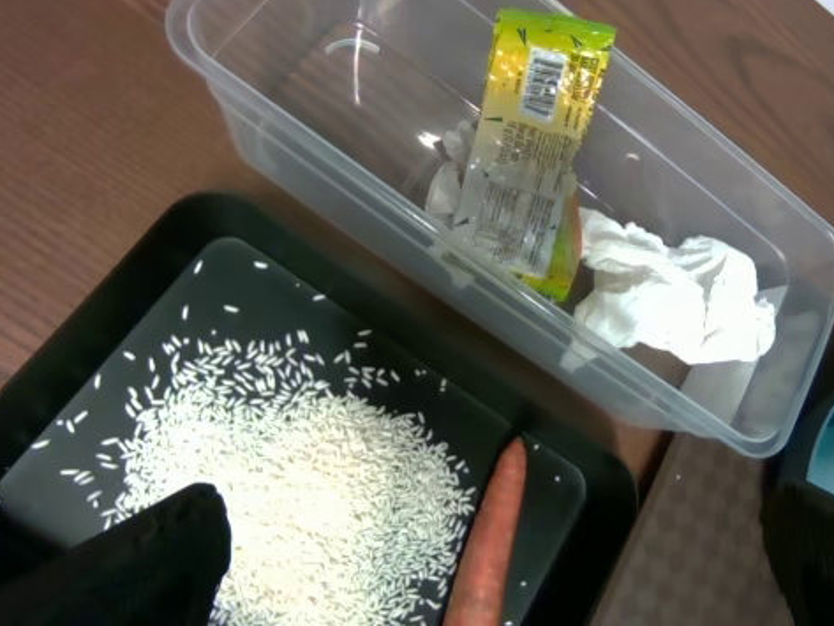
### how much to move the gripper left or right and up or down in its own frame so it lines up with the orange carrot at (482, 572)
Move 5 mm left and 169 mm down.

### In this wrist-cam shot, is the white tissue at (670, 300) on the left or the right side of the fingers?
I'd say right.

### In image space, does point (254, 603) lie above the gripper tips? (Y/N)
N.

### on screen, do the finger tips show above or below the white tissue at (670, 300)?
In the frame, the finger tips are below the white tissue at (670, 300).

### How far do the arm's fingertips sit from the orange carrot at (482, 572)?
Approximately 210 mm.

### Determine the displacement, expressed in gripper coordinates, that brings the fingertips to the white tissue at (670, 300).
Shift 95 mm right, 58 mm down and 206 mm forward.

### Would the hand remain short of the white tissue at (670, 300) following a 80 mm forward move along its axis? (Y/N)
Y

